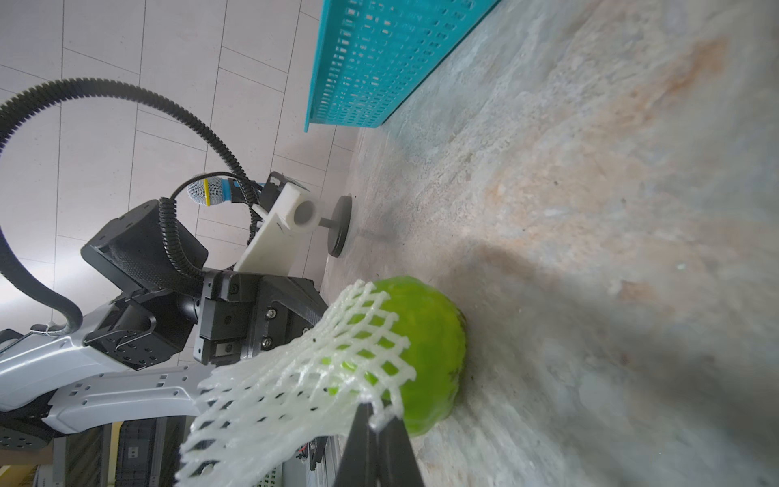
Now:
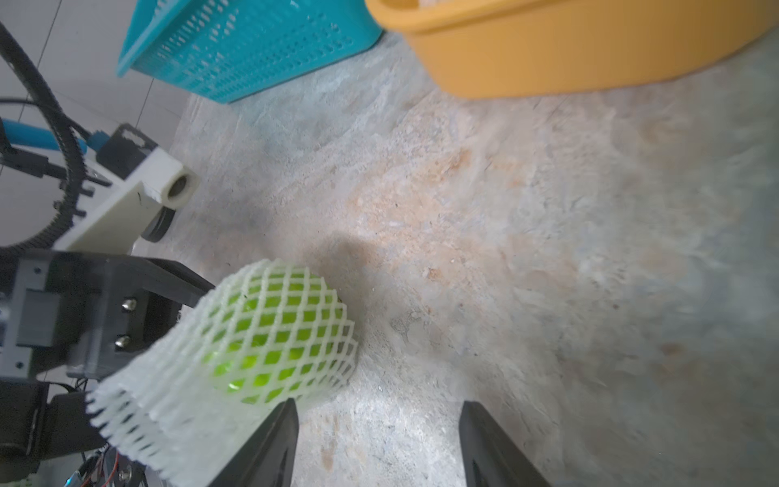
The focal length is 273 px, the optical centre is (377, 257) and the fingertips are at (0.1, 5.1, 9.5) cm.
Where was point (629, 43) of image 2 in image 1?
out of view
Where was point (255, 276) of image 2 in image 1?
[356, 294]
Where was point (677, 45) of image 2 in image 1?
out of view
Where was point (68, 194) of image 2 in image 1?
[252, 233]
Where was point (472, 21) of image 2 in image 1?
out of view
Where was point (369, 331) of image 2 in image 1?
[515, 372]
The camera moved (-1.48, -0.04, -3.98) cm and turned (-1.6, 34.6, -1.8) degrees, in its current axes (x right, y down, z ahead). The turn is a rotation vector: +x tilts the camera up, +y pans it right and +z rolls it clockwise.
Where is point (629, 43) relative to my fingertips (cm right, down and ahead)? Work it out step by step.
Match in image 1: out of view, so can't triangulate
Depth ~ 9.4 cm
Right of the camera ~ 8.7 cm
Down from the camera ~ -6.9 cm
From the fingertips = (right, down, depth) - fingertips = (8.7, -6.9, 9.4) - (0.1, 5.1, 9.5) = (8.6, -12.0, -0.1) cm
Between the fingers? no
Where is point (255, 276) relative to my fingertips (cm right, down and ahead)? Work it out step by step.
Match in image 1: (356, 294)
Lens distortion: small
Corrected for the turn = (356, 294) rotated by (1.6, -34.6, 1.8) degrees = (155, 291)
Disparity in x = 155 - 255 = -100 px
Pixels from centre = 155 - 377 = -222 px
Depth = (focal length * move right - pixels from centre * move ahead) / disparity = (273 * (-1.48) - (-222) * (-3.98)) / (-100) = (-404.04 - 883.56) / (-100) = -1287.6 / (-100) = 12.9 cm
Right of the camera = (x - centre x) * depth / focal length = (255 - 377) * 12.9 / 273 = -5.8 cm
Down from the camera = (y - centre y) * depth / focal length = (276 - 257) * 12.9 / 273 = 0.9 cm
From the fingertips = (right, down, depth) - fingertips = (-5.8, 0.9, 12.9) - (0.1, 5.1, 9.5) = (-5.9, -4.2, 3.4) cm
Between the fingers? no
